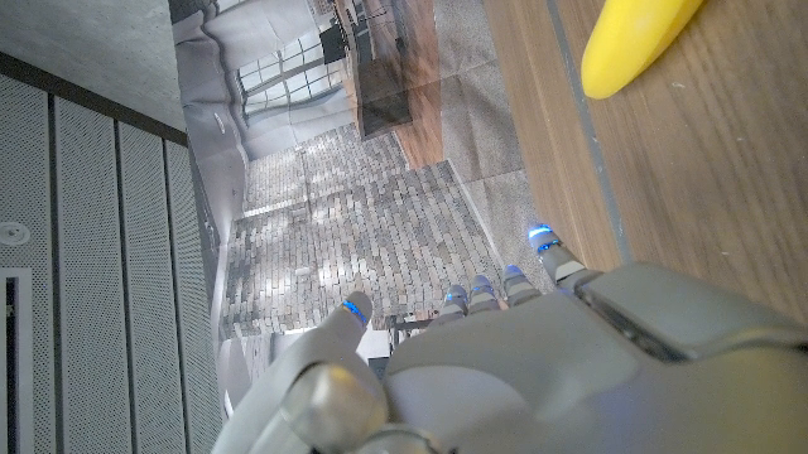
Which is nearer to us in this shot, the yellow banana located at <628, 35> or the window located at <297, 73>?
The yellow banana.

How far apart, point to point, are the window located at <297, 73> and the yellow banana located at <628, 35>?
Roughly 73 cm.

